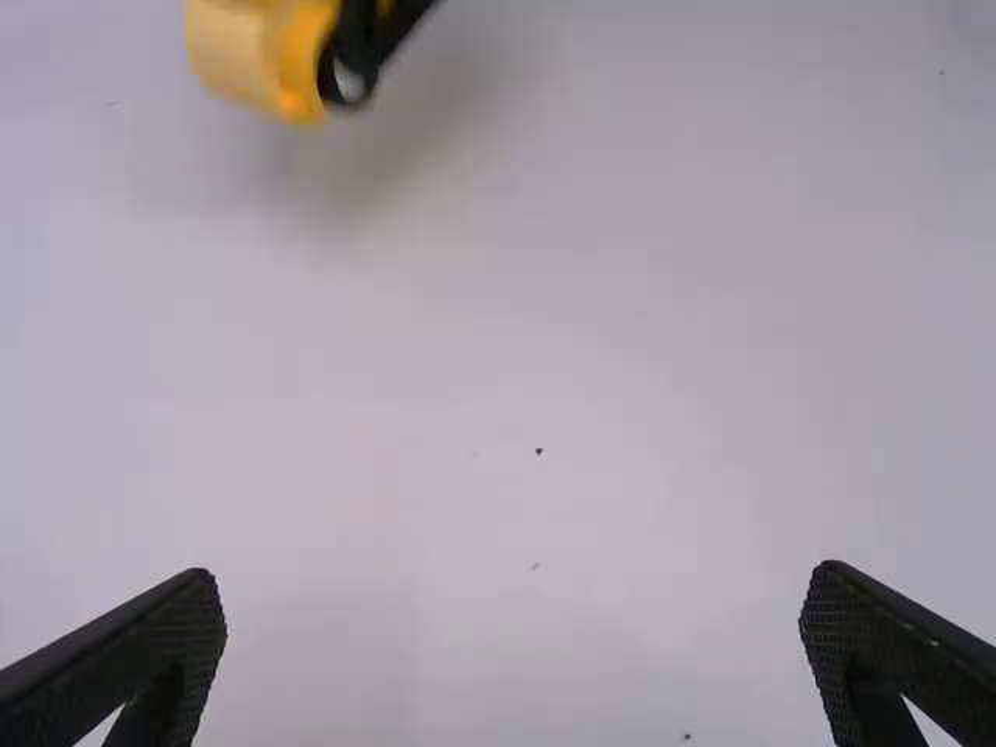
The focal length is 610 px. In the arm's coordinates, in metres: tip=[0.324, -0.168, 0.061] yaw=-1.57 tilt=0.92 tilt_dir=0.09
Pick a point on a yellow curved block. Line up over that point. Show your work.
Yellow curved block: pixel (254, 50)
Going straight down, the gripper lands at: (552, 638)
Error right in the picture ≈ -0.079 m
Error up in the picture ≈ 0.159 m
Picture right, in the arm's axes = (cos(yaw), sin(yaw)) = (cos(-1.57), sin(-1.57)) = (0.001, -1.000)
Picture up, in the arm's axes = (-sin(yaw), cos(yaw)) = (1.000, 0.001)
Move = error right × picture right + error up × picture up = -0.079 × (0.001, -1.000) + 0.159 × (1.000, 0.001) = (0.159, 0.079) m
New position = tip + move = (0.324, -0.168) + (0.159, 0.079) = (0.483, -0.089) m
Distance to move = √(0.159² + 0.079²) = 0.178 m
Lined up before the move (within 0.02 m)? 0.178 ≥ 0.02, so no
